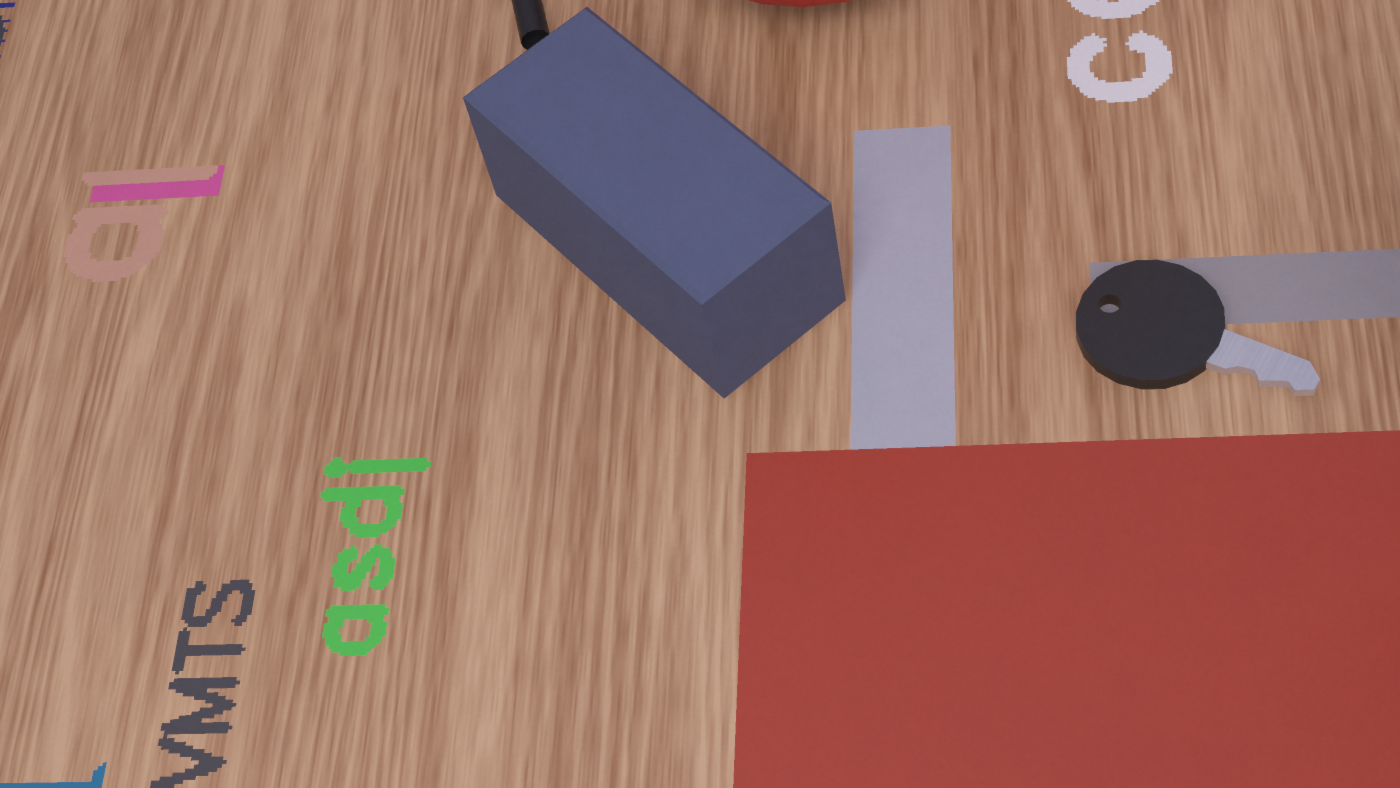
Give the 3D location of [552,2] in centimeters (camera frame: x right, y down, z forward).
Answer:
(-3.1, -8.1, 48.8)

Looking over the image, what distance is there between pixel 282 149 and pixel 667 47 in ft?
0.264

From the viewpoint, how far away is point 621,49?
1.427ft

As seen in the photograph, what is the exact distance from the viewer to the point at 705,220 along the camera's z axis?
410 millimetres

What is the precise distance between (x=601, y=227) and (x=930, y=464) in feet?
0.236

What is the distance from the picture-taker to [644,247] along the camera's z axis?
1.343 ft

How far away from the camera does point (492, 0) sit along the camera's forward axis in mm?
490

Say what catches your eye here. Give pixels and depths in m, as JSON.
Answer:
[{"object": "block", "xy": [659, 200], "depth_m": 0.414}]

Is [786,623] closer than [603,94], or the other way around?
[786,623]

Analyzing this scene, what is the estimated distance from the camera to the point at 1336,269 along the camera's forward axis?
424 millimetres

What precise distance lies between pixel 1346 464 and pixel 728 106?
0.461ft

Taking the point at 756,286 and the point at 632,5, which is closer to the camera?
the point at 756,286

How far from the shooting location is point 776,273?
412mm

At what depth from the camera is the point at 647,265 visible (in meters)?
0.412

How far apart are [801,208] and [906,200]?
0.144 feet

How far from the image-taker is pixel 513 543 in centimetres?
41.7

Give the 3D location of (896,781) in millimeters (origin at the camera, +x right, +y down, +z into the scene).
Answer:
(32, 63, 382)

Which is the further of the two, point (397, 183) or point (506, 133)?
point (397, 183)
